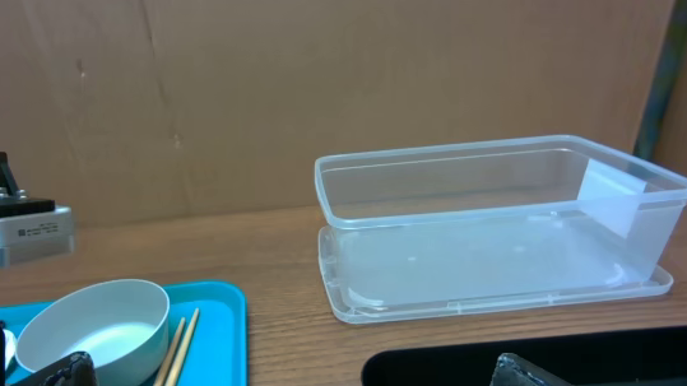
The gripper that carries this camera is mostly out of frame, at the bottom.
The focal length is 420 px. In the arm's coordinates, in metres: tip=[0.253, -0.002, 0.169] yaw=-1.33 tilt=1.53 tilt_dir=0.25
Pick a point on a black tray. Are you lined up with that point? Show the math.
Black tray: pixel (636, 367)
Going straight down, the gripper lands: below the picture
Error right in the picture ≈ 0.232 m
Error up in the picture ≈ 0.151 m
Picture right, in the arm's axes = (cos(yaw), sin(yaw)) = (cos(-1.33), sin(-1.33)) = (0.238, -0.971)
Picture up, in the arm's axes = (-sin(yaw), cos(yaw)) = (0.971, 0.238)
Move = error right × picture right + error up × picture up = 0.232 × (0.238, -0.971) + 0.151 × (0.971, 0.238) = (0.202, -0.189) m
Target = tip + move = (0.253, -0.002) + (0.202, -0.189) = (0.455, -0.191) m
Distance to move = √(0.202² + (-0.189)²) = 0.277 m
Lined up (within 0.02 m)? 0.277 ≥ 0.02, so no
